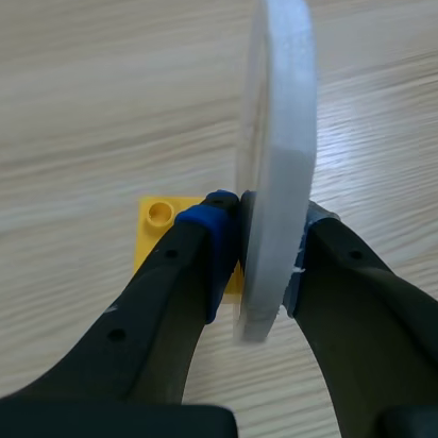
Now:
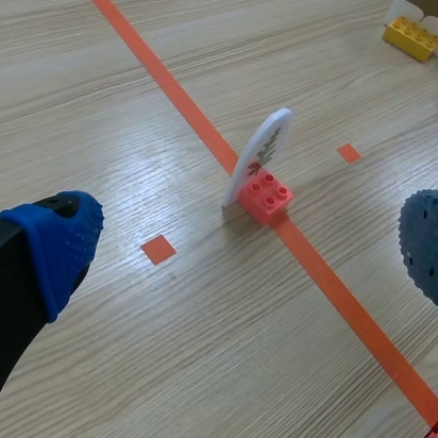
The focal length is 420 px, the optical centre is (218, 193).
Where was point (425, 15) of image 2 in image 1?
out of view
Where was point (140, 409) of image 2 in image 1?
out of view
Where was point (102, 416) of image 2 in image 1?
out of view
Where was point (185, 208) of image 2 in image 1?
out of view
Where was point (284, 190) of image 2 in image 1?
out of view
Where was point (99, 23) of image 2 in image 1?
out of view
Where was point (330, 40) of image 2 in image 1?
out of view
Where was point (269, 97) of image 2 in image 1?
out of view
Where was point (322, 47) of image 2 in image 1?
out of view
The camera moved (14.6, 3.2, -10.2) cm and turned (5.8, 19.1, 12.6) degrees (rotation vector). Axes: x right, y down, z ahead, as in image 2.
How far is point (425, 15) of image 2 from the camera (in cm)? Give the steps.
In image 1: out of view, so can't triangulate
Depth ≈ 53.0 cm
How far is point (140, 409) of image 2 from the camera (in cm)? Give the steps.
In image 1: out of view, so can't triangulate
Depth ≈ 25.7 cm
